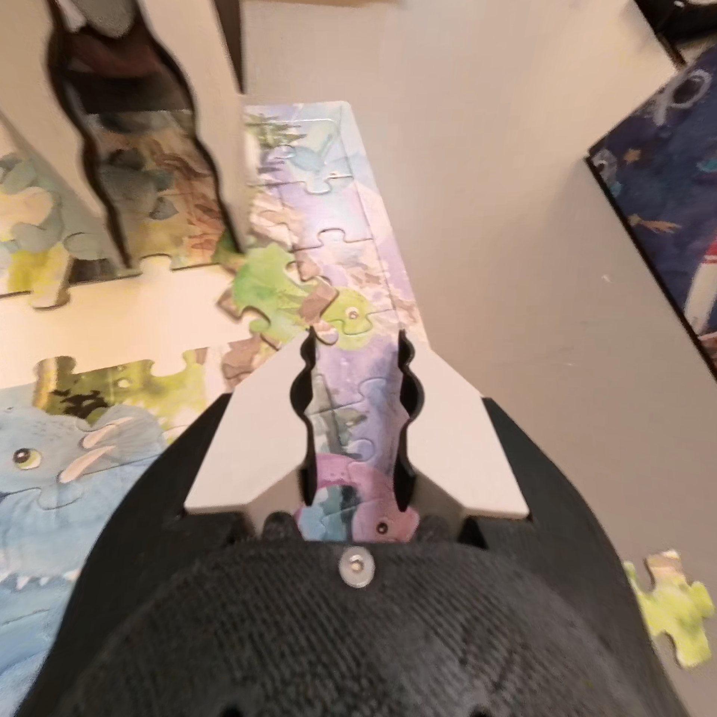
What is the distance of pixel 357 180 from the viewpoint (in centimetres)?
18.8

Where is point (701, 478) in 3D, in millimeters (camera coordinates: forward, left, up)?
(168, -192, -67)

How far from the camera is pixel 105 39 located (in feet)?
0.474

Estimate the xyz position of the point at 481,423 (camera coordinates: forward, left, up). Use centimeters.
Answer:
(8.3, -3.4, -1.8)

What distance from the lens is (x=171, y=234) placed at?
162mm

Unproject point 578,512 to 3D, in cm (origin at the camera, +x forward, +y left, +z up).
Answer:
(6.2, -4.5, -3.2)

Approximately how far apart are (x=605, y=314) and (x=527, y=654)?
0.209 meters

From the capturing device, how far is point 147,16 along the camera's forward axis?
0.108 metres

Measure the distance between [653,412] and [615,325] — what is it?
0.181 ft

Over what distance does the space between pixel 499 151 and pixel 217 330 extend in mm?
223

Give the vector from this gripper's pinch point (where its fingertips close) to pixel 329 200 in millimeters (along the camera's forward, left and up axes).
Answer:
(29, 17, 81)

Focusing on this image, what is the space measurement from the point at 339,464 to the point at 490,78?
29.7cm

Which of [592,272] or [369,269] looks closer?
[369,269]

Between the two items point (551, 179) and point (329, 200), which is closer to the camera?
point (329, 200)

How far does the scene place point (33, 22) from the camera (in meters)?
0.098

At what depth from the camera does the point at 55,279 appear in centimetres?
14.7

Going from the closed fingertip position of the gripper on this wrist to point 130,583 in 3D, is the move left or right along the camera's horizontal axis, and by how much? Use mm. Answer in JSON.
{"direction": "left", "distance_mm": 39}

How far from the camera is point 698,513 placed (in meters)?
0.163

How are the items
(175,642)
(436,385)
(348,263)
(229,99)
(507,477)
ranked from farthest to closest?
(348,263)
(229,99)
(436,385)
(507,477)
(175,642)

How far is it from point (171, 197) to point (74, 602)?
184 millimetres

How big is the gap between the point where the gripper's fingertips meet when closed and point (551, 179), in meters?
0.185

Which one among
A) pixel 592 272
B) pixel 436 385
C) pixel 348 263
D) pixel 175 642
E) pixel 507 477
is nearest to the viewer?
pixel 175 642

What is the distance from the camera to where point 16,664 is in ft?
0.363

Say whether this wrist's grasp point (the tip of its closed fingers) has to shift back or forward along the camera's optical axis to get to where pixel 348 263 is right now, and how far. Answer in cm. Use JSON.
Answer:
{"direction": "forward", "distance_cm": 2.0}

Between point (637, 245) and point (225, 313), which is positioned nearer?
point (225, 313)

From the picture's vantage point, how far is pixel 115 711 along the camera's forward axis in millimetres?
37
